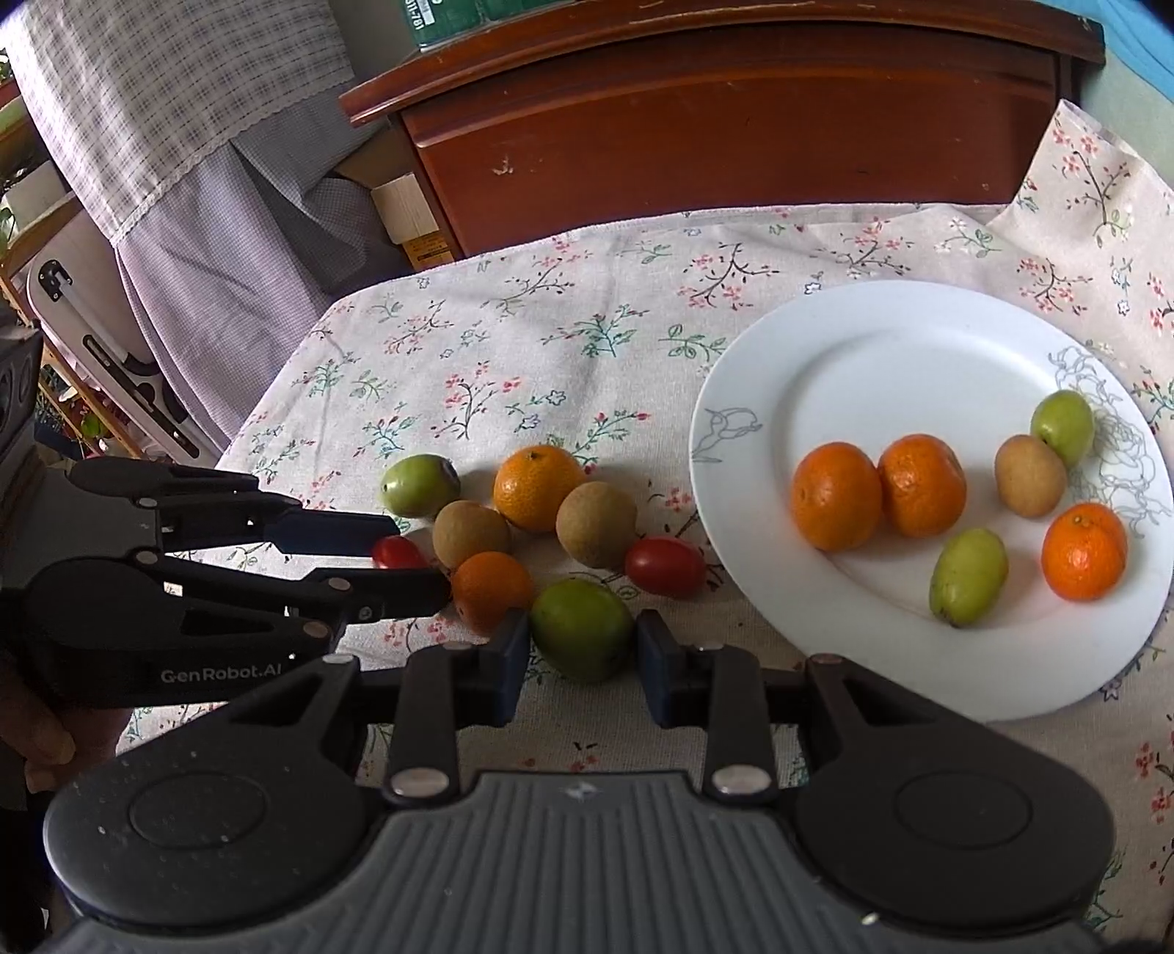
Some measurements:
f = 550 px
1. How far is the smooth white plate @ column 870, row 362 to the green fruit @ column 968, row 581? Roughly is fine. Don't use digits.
one hundred eighteen millimetres
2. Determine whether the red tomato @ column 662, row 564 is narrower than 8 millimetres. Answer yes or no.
no
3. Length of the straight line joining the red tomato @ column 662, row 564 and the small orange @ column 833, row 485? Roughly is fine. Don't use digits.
fifty-nine millimetres
